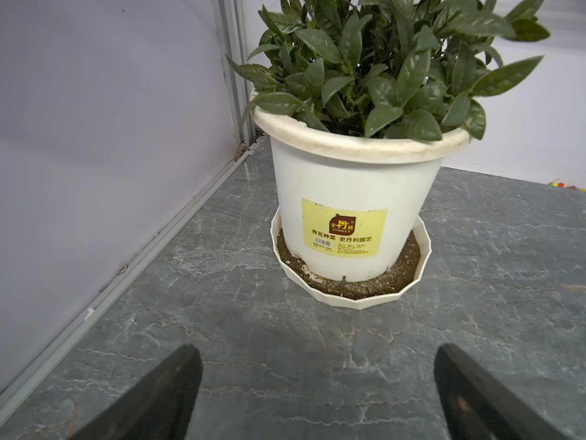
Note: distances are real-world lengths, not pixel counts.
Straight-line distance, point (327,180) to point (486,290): 199 mm.
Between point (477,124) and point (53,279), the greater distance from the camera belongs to point (53,279).
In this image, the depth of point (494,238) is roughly 271 mm.
